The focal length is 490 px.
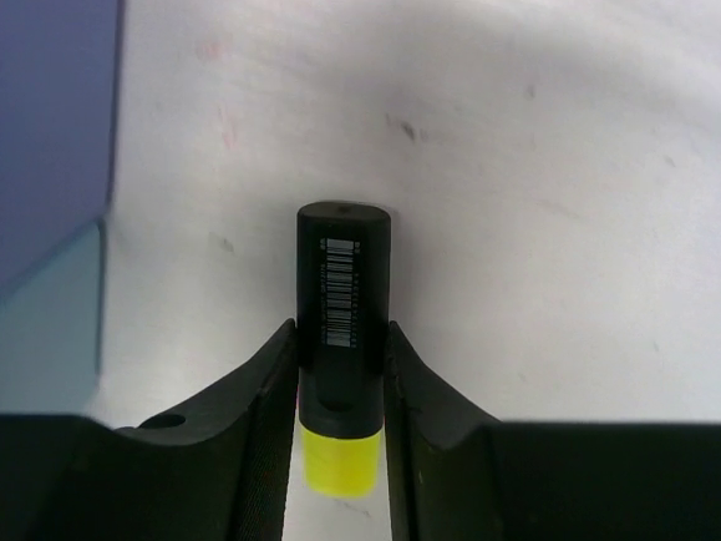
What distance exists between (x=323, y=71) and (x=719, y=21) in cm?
9.1

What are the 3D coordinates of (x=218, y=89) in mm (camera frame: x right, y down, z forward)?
(-36, -46, 123)

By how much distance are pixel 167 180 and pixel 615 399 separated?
0.159m

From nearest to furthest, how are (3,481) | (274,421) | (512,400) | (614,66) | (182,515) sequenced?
(3,481) < (182,515) < (274,421) < (614,66) < (512,400)

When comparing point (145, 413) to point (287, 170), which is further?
point (145, 413)

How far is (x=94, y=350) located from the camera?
16.0 centimetres

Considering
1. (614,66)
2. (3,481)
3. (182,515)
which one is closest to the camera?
(3,481)

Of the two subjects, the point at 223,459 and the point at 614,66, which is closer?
the point at 223,459

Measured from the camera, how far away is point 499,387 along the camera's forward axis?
0.163m

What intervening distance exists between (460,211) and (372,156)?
0.093 feet

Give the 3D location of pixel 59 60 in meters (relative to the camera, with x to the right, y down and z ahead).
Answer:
(-0.059, -0.041, 0.095)

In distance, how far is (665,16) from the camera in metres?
0.109

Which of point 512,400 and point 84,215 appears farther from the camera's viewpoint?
point 512,400

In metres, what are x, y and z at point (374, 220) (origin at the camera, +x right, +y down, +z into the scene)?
(0.003, -0.012, 0.120)

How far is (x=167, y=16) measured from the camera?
0.116m

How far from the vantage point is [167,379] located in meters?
0.171

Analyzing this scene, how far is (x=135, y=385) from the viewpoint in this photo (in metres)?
0.173

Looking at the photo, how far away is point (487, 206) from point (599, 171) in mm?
30

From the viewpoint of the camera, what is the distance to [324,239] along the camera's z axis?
0.121 meters

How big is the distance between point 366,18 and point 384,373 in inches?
3.51

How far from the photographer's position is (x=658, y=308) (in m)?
0.145

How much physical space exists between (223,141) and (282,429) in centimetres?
7.5

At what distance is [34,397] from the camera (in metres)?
0.128
